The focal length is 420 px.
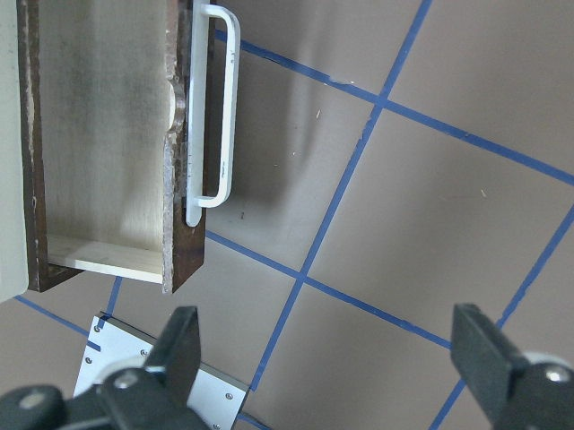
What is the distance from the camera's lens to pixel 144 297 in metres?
0.59

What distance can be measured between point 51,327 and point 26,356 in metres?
0.08

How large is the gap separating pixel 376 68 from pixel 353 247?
8.16 inches

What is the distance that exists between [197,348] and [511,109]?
420 millimetres

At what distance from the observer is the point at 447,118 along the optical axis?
451mm

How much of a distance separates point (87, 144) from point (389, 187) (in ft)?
1.06

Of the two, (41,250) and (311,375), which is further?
(311,375)

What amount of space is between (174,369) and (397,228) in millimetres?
408

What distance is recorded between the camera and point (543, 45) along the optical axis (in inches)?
16.30

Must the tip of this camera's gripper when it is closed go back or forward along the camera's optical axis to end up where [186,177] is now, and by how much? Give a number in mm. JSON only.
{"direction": "forward", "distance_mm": 195}

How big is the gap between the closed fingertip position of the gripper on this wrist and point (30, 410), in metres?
0.10

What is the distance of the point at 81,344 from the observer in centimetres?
63.9

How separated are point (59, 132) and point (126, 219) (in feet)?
0.35

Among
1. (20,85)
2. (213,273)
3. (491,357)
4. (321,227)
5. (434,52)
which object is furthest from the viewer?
(213,273)

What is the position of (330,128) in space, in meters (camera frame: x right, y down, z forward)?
(0.042, -0.097, 0.481)

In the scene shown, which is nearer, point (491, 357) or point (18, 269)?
point (491, 357)

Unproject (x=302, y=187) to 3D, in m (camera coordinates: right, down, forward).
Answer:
(0.011, -0.031, 0.506)

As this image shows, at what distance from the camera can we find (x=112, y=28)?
378 mm

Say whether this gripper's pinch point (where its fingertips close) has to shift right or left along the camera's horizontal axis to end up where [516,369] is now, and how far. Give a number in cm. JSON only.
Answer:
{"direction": "right", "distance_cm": 4.5}

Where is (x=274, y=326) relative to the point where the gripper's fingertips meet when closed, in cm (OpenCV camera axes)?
(-3.7, 11.3, 40.2)

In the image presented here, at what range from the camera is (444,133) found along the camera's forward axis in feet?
1.49

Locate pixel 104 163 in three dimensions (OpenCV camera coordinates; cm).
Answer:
(-18.7, -4.9, 41.4)

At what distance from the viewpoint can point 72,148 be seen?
16.38 inches

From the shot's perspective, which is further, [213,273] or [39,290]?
[213,273]

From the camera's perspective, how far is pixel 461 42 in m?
0.43

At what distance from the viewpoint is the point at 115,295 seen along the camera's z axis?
60.4 centimetres

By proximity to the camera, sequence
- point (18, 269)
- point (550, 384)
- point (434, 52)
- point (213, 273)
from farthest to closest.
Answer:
1. point (213, 273)
2. point (434, 52)
3. point (18, 269)
4. point (550, 384)
